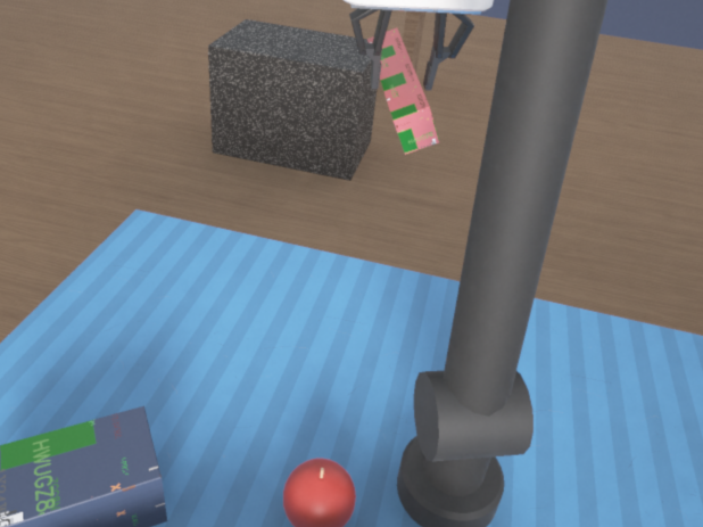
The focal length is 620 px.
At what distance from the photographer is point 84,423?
518 mm

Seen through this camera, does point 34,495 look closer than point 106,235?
Yes

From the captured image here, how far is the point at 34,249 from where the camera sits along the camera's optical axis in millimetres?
1773

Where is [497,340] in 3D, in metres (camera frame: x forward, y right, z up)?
(0.437, 0.101, -0.053)

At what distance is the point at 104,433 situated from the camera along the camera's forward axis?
0.513 m

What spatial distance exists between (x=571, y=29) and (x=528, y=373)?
447mm

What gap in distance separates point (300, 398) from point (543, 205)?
350 mm

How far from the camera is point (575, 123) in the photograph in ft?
1.212

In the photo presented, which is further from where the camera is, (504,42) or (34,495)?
(34,495)

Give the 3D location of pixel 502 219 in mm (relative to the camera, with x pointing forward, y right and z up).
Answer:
(393, 95, 28)

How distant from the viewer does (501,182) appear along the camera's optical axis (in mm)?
384

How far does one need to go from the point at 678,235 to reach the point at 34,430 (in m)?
2.129

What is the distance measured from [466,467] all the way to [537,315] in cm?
31.7

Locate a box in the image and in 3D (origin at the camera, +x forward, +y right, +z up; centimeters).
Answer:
[405, 96], at (63.1, 5.6, 17.1)

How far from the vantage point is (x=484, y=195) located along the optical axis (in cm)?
39.8

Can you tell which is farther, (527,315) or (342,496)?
(342,496)

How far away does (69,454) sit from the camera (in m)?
0.495

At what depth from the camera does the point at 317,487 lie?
0.502 meters
